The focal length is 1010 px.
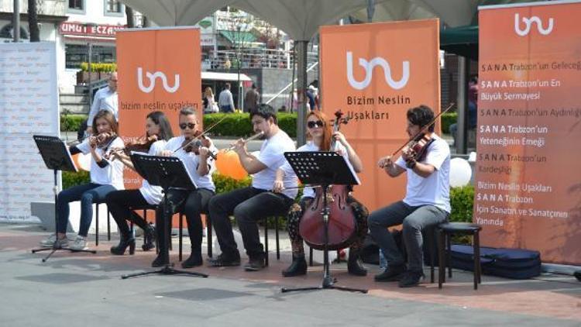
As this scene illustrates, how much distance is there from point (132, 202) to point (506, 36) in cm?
413

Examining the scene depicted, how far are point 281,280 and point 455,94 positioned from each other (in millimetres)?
25465

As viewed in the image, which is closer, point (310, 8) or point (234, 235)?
point (234, 235)

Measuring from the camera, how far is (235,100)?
40969mm

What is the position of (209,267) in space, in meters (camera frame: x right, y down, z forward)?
(-0.79, 1.02, 9.92)

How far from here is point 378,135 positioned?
10.3m

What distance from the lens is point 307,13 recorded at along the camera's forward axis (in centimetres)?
1834

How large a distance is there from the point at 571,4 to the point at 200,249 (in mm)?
4176

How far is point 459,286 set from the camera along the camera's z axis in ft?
28.9

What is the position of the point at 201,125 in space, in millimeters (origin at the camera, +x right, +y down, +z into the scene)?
(-988, -427, 11297)

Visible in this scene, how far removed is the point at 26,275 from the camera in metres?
9.36

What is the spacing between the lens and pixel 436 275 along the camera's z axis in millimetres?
9367

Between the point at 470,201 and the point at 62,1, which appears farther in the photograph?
the point at 62,1

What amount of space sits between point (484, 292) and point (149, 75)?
17.1 feet

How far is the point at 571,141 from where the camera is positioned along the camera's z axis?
9.03 meters

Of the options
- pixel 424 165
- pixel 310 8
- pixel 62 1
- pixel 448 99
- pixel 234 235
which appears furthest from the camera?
pixel 62 1

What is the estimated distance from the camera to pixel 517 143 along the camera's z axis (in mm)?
9297

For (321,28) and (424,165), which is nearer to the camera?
(424,165)

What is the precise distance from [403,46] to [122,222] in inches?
136

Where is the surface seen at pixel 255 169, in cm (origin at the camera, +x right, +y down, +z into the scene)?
(-33, 6, 961)

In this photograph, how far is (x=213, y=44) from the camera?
52688 millimetres

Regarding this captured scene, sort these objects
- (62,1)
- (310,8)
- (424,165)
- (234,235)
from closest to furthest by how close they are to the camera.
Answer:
(424,165), (234,235), (310,8), (62,1)

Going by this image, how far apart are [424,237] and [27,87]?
18.8ft
